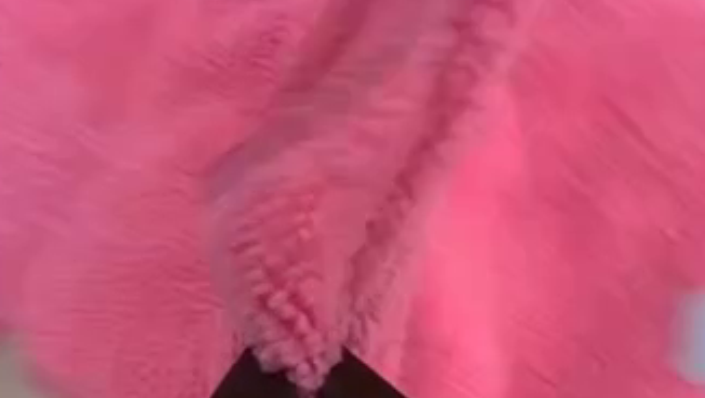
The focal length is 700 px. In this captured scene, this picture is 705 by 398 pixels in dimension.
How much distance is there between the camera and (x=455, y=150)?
7.01 inches

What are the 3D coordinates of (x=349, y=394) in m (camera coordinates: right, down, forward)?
(-0.001, 0.023, 0.081)

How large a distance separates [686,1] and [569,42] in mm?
36

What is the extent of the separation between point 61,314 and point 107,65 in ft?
0.220

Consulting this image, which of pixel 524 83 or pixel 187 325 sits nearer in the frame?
pixel 187 325

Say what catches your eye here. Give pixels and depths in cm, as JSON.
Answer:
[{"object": "pink towel", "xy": [299, 325], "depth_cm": 9.9}]

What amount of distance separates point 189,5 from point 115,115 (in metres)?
0.036

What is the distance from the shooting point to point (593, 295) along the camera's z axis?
0.185m

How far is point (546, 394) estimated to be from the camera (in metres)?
0.176

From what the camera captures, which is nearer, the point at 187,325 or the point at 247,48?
the point at 187,325

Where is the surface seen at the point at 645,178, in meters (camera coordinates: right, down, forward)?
(0.074, -0.005, 0.195)

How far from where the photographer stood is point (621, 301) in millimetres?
186

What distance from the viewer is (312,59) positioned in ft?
0.590

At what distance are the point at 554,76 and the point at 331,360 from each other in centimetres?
13.0

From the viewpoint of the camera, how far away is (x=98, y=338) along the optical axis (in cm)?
16.1

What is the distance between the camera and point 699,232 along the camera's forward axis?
19.4cm

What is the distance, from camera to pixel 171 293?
16.3 cm
